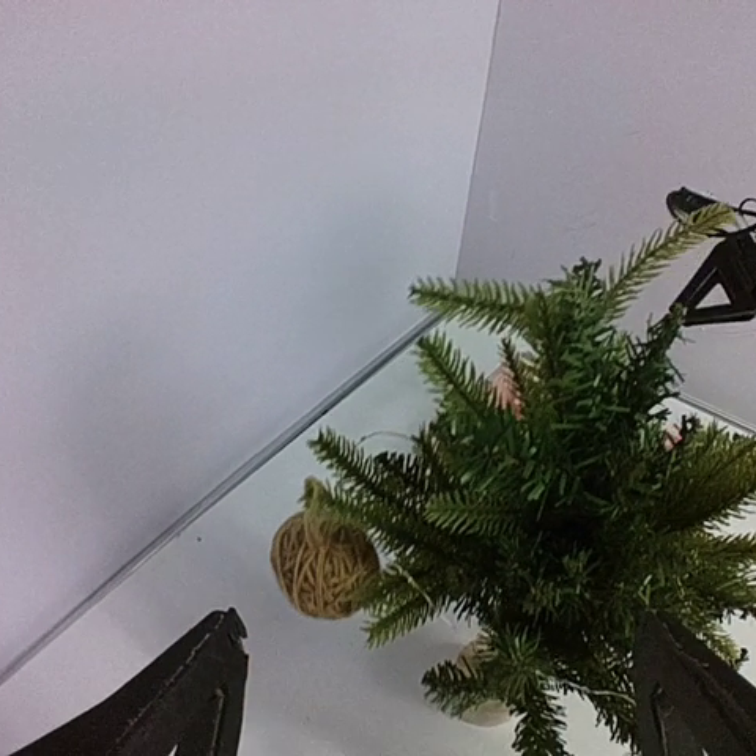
<question>Suppose a detector swapped the horizontal pixel positions of the tree and the twine ball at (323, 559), with x growing rightward. Would the x-value it gives the tree be too large or too small?</question>
<answer>too small</answer>
<question>Suppose the image is cut down the middle and the two halves trade places. Would the tree then sit in the left-hand half?</question>
<answer>yes</answer>
